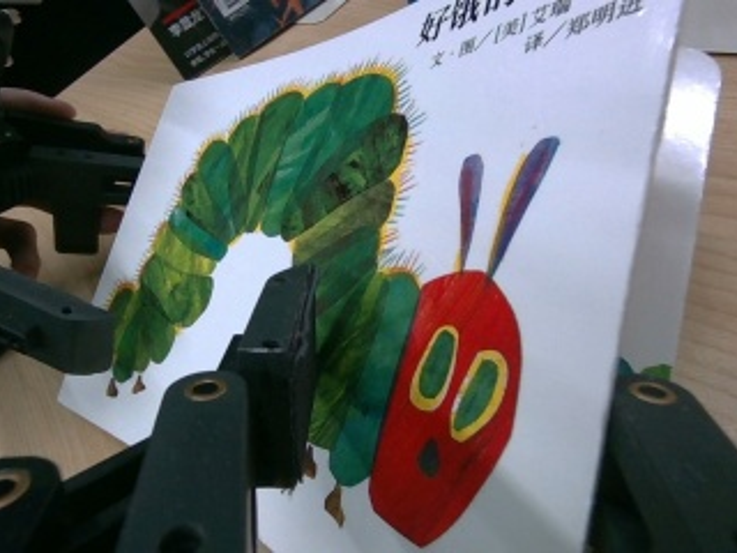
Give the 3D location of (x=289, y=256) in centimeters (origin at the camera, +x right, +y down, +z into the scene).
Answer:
(-2.1, -0.5, 13.5)

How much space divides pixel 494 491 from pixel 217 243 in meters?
0.110

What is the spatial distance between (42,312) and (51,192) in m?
0.091

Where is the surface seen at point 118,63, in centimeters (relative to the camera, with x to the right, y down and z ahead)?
(-23.5, -20.1, 46.2)

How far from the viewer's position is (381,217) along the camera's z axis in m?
0.121

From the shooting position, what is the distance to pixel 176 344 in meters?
0.157

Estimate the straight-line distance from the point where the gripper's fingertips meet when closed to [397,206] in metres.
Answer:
0.024

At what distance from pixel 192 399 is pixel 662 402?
2.45 inches

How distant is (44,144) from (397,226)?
17.1cm

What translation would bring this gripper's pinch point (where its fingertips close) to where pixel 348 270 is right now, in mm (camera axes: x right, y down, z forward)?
(-10, -8, 10)

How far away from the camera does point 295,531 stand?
0.371 ft

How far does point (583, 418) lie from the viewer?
0.068 meters

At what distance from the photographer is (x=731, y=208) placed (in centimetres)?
14.0

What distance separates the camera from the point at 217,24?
0.333 metres

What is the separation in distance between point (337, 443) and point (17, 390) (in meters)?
0.178

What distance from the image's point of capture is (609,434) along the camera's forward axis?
0.067 metres

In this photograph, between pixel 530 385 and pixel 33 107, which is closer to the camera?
pixel 530 385

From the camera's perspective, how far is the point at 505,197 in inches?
4.01

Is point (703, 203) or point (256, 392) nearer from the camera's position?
point (256, 392)

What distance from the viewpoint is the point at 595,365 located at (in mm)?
69

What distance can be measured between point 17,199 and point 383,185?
0.528 ft

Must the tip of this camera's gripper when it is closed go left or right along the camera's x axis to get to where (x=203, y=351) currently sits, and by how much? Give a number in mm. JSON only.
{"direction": "left", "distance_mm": 53}

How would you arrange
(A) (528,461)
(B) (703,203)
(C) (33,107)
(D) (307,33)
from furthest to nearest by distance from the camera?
(D) (307,33) → (C) (33,107) → (B) (703,203) → (A) (528,461)

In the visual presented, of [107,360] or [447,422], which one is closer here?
[447,422]

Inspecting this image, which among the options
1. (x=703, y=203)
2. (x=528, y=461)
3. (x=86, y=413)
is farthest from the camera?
(x=86, y=413)

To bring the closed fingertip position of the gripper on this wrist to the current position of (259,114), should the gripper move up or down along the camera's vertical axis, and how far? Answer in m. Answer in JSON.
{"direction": "up", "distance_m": 0.060}

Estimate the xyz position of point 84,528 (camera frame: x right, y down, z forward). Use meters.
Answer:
(-0.034, 0.030, 0.058)
